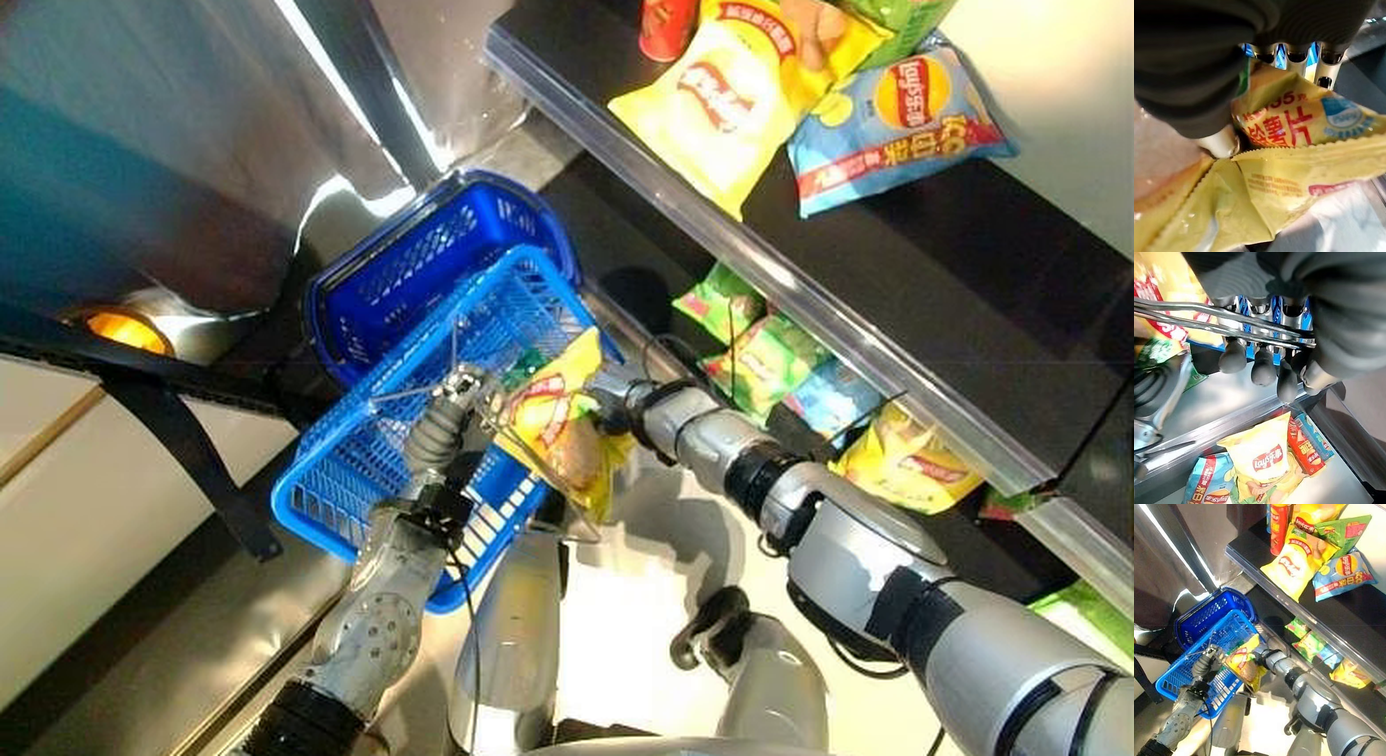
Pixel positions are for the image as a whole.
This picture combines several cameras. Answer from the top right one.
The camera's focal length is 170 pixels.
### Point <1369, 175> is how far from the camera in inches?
3.7 inches

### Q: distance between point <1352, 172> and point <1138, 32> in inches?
5.5 inches

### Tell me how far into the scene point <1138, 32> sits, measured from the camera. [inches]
3.5 inches

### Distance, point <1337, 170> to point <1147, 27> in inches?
5.2 inches

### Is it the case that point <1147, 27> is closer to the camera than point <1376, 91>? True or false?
True

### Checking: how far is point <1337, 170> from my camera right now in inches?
4.0 inches

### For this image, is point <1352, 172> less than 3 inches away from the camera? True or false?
False

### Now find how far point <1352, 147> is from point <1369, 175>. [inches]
0.7 inches

